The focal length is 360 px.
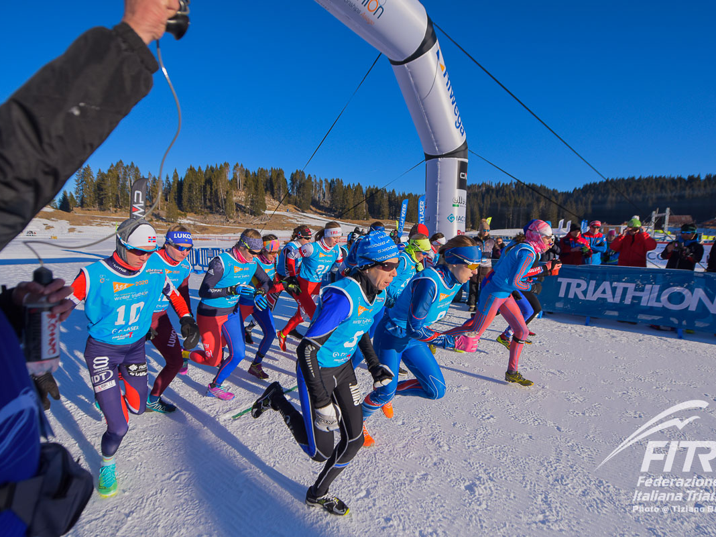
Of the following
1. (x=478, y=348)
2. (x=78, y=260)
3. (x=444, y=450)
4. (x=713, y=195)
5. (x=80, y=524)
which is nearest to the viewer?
(x=80, y=524)

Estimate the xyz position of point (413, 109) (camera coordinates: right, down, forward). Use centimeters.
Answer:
(137, -385, 879)

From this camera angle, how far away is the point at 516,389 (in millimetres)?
4657

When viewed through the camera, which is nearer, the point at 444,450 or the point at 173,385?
the point at 444,450

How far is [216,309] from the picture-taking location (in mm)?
4582

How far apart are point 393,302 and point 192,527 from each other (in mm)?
2549

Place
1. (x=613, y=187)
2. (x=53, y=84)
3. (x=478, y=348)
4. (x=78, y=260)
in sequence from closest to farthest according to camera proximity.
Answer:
1. (x=53, y=84)
2. (x=478, y=348)
3. (x=613, y=187)
4. (x=78, y=260)

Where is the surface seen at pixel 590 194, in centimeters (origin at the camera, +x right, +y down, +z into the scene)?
(4770, -1507, 7287)

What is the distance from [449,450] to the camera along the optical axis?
11.2 ft

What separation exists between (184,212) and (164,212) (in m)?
15.7

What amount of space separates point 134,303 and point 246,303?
210 centimetres

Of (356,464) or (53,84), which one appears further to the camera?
(356,464)

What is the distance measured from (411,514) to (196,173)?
87.7m

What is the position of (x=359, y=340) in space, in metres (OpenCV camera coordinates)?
(0.01, 0.61, 3.06)

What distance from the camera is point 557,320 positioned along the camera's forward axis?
8.02 m

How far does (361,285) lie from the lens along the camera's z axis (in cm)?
277

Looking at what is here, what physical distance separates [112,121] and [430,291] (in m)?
2.80

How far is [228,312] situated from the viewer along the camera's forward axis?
4656 millimetres

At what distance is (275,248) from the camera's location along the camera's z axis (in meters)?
5.78

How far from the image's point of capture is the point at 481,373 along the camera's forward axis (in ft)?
17.0

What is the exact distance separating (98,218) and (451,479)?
2343 inches

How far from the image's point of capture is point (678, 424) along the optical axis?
148 inches

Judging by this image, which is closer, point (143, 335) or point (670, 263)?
point (143, 335)
